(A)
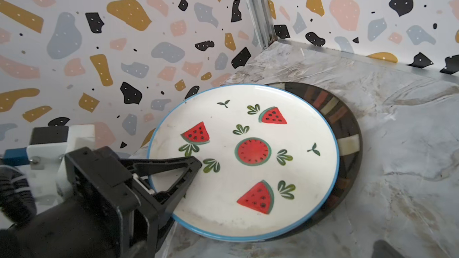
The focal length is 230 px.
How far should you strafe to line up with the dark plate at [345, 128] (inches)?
4.1 inches right
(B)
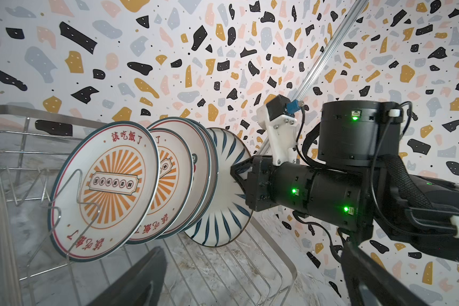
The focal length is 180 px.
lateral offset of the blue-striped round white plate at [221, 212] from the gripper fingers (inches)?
2.1 inches left
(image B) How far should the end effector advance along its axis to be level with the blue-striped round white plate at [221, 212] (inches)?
approximately 7.1 inches
